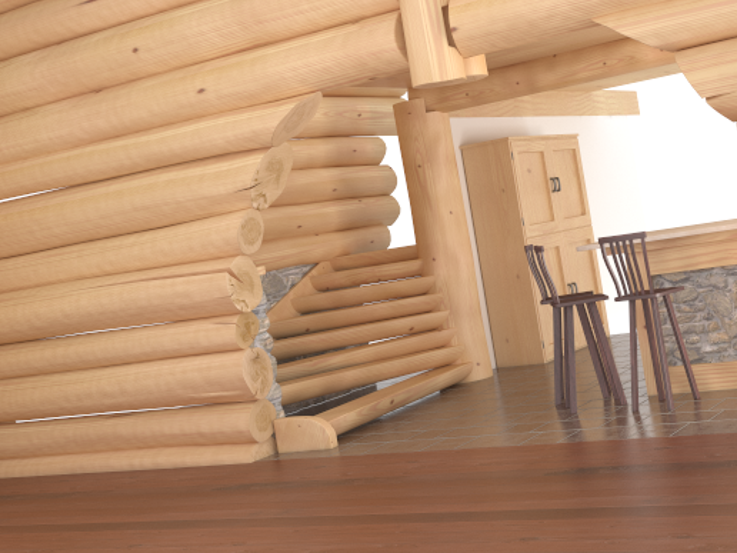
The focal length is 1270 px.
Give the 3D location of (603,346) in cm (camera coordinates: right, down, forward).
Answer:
(183, 54, 981)

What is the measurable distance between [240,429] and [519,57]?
4.38 meters

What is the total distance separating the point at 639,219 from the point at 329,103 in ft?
19.4

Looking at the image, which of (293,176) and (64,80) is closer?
(64,80)

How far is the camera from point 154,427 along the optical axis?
10.7 metres

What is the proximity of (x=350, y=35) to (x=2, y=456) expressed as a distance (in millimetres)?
5313

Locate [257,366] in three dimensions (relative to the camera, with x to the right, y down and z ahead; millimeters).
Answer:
(-881, 716, 10226)

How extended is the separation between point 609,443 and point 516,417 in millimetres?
1752

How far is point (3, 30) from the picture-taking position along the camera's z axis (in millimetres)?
11162

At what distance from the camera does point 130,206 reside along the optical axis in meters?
10.6

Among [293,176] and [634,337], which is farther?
[293,176]

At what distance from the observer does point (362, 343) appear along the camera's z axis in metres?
12.5

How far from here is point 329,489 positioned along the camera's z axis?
8.46 metres

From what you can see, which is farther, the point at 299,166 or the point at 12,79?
the point at 299,166

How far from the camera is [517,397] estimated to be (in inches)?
438

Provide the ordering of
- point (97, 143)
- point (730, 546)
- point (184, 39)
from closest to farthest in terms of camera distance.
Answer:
point (730, 546)
point (184, 39)
point (97, 143)

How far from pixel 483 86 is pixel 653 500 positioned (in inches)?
256

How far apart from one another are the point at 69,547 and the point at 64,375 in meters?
3.42

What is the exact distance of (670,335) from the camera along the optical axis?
9940 mm

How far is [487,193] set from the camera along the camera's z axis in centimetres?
1340

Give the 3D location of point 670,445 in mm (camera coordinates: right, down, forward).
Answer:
(1906, 1062, 7956)

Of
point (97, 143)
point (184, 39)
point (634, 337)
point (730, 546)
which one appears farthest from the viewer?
point (97, 143)

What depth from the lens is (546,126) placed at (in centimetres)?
1542
